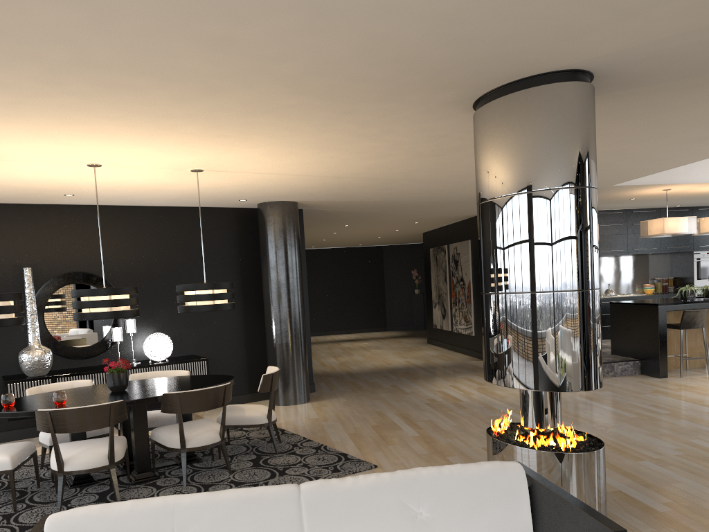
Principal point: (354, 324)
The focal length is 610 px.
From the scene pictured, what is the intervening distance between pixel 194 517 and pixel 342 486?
588mm

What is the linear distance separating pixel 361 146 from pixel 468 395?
427 centimetres

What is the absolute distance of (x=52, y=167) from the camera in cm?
527

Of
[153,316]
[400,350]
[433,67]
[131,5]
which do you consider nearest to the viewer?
[131,5]

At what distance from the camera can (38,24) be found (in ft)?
8.27

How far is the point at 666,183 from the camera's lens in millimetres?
8560

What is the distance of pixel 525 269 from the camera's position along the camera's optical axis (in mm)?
3656

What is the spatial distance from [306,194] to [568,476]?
5.13 metres

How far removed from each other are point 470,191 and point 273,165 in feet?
11.3

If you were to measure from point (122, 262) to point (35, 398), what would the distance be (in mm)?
2839

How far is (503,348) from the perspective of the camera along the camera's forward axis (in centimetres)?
385

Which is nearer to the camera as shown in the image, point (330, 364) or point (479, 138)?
point (479, 138)

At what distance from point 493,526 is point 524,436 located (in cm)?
150

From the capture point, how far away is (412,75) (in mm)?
3413

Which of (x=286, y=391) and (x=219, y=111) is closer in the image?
(x=219, y=111)

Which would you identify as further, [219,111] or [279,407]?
[279,407]

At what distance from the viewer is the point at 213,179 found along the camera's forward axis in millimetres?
6222

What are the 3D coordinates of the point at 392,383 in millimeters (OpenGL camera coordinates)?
(602, -921, -9578)

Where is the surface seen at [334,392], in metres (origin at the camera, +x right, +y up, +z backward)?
(-0.30, -1.01, -9.08)

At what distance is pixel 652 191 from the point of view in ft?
30.6

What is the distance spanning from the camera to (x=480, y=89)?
3738 millimetres

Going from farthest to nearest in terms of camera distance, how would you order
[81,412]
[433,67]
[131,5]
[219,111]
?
[81,412] → [219,111] → [433,67] → [131,5]

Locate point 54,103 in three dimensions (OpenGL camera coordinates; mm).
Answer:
(-1741, 1281, -3545)
